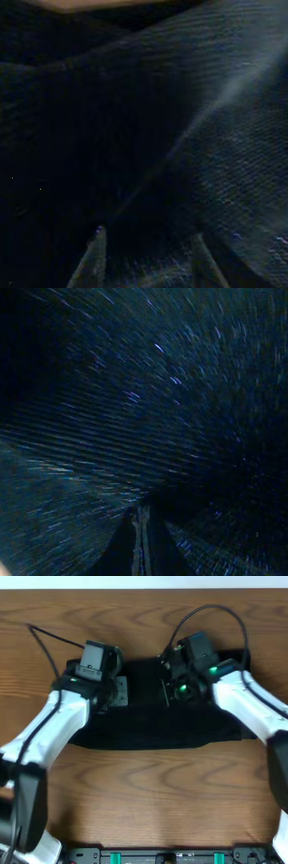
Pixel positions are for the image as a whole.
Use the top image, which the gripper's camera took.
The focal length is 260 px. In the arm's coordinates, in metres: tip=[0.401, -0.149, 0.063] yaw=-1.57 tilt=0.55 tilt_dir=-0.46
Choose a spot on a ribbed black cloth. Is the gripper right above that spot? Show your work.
Ribbed black cloth: at (229, 120)
Going straight down, the gripper lands at: (115, 206)
Error right in the image ≈ 0.080 m
Error up in the image ≈ 0.054 m
Image right, in the arm's axes = (cos(yaw), sin(yaw)) = (cos(-1.57), sin(-1.57)) = (0.001, -1.000)
Image up, in the arm's axes = (-sin(yaw), cos(yaw)) = (1.000, 0.001)
Move = error right × image right + error up × image up = 0.080 × (0.001, -1.000) + 0.054 × (1.000, 0.001) = (0.054, -0.080) m
New position = tip + move = (0.401, -0.149) + (0.054, -0.080) = (0.455, -0.229) m
Length of the move = √(0.054² + (-0.080)²) = 0.097 m
Lined up (within 0.02 m)? 0.097 ≥ 0.02, so no
